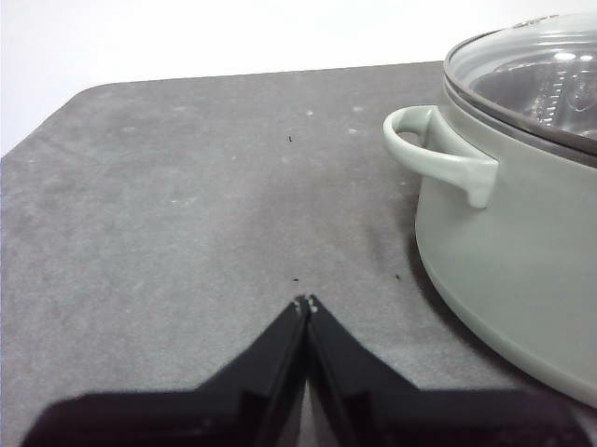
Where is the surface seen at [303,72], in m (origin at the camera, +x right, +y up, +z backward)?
(-0.003, 0.263, -0.731)

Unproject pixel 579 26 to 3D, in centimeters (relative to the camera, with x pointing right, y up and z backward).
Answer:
(19.0, 13.7, -29.3)

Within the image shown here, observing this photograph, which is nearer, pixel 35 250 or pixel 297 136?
pixel 35 250

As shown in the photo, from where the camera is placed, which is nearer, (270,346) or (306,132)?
(270,346)

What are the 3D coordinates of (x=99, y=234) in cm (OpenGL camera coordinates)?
(-18.1, -0.9, -37.3)

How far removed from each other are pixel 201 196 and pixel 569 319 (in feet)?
1.06

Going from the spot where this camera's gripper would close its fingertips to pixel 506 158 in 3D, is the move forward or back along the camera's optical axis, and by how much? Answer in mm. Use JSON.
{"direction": "forward", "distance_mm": 53}

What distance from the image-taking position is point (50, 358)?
266 mm

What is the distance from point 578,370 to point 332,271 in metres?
0.17

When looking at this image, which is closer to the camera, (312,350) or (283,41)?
(312,350)

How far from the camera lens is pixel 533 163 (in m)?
0.18

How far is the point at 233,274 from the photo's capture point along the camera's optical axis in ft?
1.05

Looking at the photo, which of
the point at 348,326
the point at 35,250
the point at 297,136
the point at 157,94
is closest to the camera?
the point at 348,326

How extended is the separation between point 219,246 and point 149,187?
136 millimetres

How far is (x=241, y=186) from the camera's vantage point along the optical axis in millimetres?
428

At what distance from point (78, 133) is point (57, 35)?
24.9 centimetres

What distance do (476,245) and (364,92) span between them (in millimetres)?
461

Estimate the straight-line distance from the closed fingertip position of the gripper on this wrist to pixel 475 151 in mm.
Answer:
118

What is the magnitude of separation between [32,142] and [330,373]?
1.997 ft

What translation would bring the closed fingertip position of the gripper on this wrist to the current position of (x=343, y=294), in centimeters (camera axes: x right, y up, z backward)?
(2.7, -2.3, -16.6)

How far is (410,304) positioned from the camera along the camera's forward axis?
0.942ft

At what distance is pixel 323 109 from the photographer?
0.58m

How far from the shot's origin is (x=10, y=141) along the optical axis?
0.77 metres

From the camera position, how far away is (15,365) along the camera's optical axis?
0.865 ft

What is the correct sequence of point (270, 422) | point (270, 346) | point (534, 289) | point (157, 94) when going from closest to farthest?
point (270, 422)
point (270, 346)
point (534, 289)
point (157, 94)

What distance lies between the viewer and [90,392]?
24.6 cm

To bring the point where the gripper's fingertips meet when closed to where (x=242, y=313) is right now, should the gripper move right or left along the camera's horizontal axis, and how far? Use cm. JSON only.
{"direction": "left", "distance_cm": 4.3}
